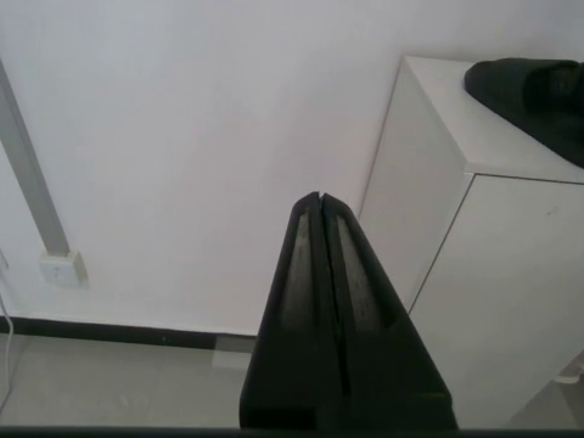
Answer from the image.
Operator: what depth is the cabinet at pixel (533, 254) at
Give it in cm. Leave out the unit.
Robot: 34.1
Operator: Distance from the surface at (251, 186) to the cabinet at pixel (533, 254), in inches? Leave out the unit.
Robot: 15.1
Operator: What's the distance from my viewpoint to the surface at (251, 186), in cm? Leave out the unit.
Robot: 59.9
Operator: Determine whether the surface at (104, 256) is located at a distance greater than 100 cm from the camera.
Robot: no
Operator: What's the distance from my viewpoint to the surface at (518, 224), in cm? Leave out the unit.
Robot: 31.7
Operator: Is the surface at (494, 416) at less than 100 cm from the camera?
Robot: yes
